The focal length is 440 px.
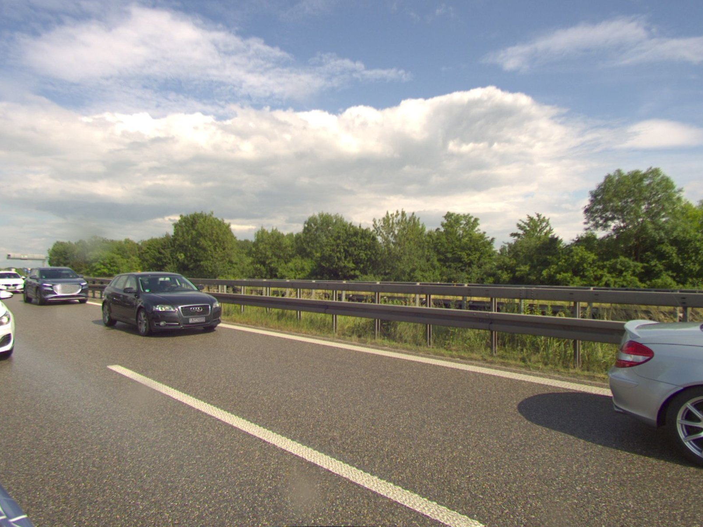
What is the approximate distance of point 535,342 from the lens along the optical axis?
790 centimetres

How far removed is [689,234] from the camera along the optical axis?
2911 centimetres

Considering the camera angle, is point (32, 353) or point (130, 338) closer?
point (32, 353)

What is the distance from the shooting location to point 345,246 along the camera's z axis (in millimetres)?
43445

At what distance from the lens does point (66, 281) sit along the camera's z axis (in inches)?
733

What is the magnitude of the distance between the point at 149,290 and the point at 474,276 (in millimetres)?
29001

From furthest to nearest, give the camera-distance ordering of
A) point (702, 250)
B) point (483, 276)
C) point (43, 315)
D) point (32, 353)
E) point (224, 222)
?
point (224, 222) > point (483, 276) > point (702, 250) > point (43, 315) > point (32, 353)

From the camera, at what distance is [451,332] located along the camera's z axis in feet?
29.8

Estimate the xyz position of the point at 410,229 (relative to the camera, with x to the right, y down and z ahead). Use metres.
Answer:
(5.97, -3.36, 44.93)

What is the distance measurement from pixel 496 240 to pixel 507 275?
5.74m

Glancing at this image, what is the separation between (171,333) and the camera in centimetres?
982

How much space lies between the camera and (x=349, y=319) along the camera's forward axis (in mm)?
10930

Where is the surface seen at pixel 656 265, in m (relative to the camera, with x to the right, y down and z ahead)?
(18.92, 0.15, 28.22)

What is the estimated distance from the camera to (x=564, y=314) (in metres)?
7.94

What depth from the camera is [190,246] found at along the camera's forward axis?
74.4 metres

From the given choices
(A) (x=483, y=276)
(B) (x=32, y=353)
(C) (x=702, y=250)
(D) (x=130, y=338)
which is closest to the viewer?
(B) (x=32, y=353)

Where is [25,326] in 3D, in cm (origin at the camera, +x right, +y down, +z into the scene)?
(-905, 169, 1175)

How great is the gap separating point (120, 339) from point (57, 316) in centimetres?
697

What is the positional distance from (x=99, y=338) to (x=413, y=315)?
6.59 meters

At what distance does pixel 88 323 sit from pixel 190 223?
70054mm

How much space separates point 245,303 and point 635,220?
87.6ft

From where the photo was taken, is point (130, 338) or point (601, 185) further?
point (601, 185)

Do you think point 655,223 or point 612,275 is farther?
point 655,223
